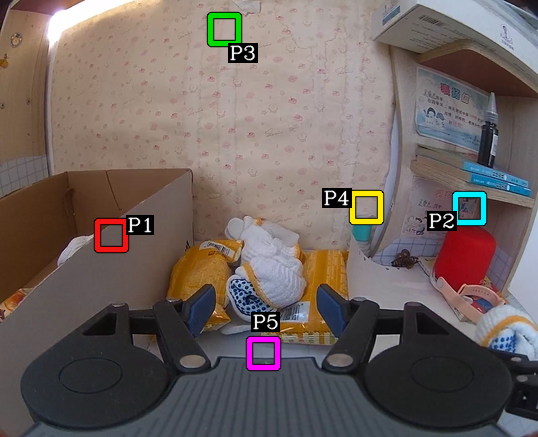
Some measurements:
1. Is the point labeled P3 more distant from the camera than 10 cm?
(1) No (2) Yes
2
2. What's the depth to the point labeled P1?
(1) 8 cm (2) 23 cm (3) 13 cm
3
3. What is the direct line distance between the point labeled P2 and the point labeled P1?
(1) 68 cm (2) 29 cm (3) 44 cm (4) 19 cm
3
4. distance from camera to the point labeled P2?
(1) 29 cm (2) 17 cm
1
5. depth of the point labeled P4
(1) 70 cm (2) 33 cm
2
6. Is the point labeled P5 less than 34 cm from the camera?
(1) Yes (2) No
1
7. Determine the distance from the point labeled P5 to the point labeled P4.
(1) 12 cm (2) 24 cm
2
